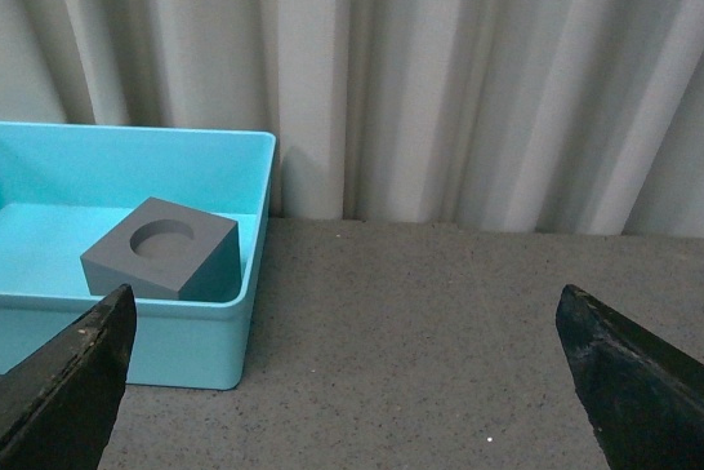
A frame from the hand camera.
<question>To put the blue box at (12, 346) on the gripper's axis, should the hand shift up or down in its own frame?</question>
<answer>down</answer>
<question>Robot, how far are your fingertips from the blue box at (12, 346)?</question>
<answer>around 0.352 metres</answer>
